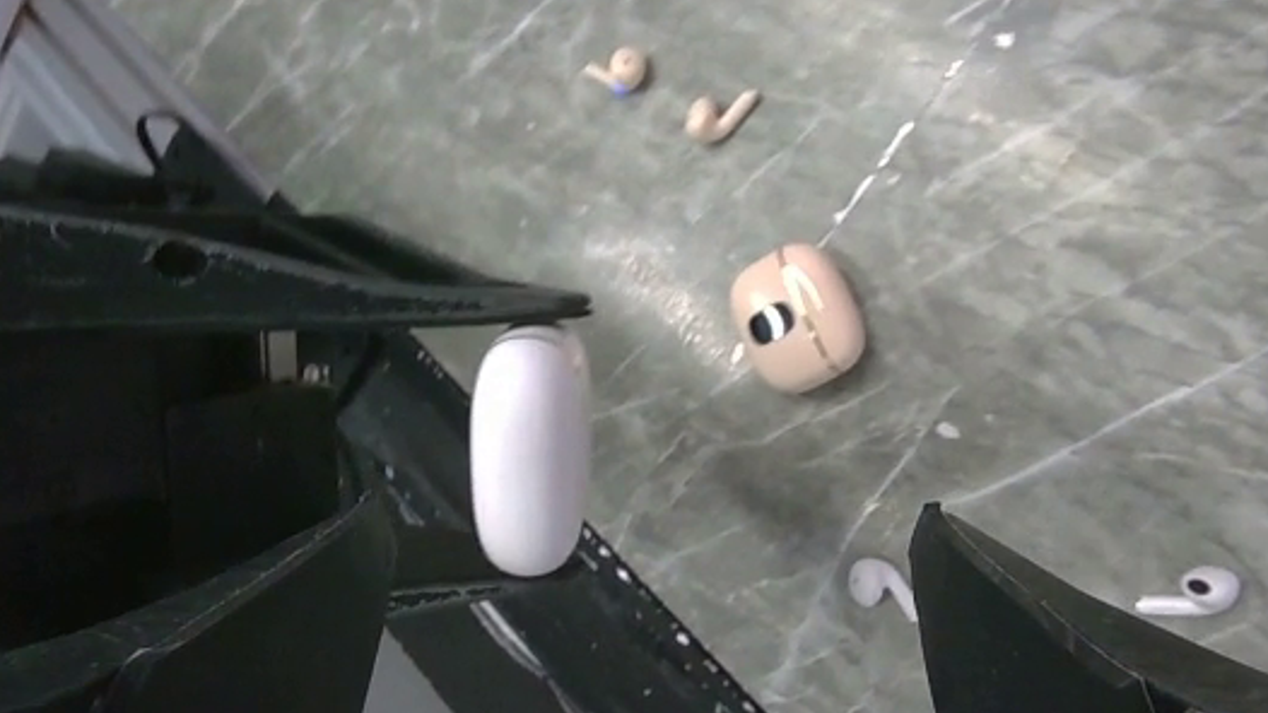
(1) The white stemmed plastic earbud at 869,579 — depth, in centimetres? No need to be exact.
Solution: 35 centimetres
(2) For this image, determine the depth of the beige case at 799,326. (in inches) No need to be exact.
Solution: 14 inches
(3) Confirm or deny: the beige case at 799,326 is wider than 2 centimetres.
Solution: yes
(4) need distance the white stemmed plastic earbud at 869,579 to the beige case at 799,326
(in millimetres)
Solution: 98 millimetres
